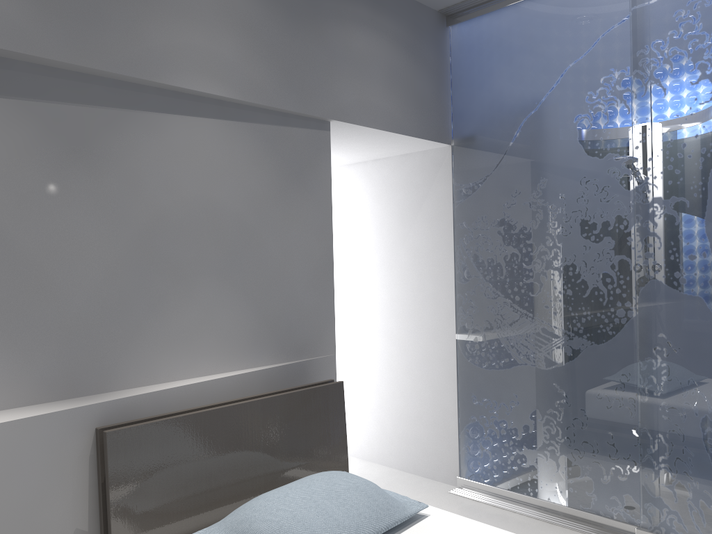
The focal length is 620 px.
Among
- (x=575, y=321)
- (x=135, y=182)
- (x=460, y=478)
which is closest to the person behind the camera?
(x=135, y=182)

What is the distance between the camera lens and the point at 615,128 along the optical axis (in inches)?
114

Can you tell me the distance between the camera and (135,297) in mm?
2220

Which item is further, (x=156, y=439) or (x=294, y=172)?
(x=294, y=172)

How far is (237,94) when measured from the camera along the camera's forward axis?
2.48 metres

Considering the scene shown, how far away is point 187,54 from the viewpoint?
2319mm

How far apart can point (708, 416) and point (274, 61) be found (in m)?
2.39

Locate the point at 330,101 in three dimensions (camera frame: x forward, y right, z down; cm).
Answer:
(287, -12, -77)

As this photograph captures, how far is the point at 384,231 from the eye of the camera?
13.0ft

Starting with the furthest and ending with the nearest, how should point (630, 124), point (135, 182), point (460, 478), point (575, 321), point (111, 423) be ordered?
point (460, 478)
point (575, 321)
point (630, 124)
point (135, 182)
point (111, 423)

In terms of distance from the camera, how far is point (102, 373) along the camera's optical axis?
2134mm

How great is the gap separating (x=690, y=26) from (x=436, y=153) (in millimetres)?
1446

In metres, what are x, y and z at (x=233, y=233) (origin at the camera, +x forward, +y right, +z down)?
(2.52, -0.50, -0.13)

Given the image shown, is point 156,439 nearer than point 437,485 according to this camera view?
Yes

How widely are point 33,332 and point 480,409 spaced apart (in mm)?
2358

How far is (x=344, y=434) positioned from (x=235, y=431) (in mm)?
558

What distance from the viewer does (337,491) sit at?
206 cm

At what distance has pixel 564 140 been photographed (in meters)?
3.08

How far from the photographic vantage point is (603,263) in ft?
9.70

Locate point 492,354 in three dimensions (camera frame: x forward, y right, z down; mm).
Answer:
(3400, 753, 481)

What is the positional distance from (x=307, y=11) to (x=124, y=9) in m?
0.90

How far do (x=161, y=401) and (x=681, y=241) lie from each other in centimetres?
224
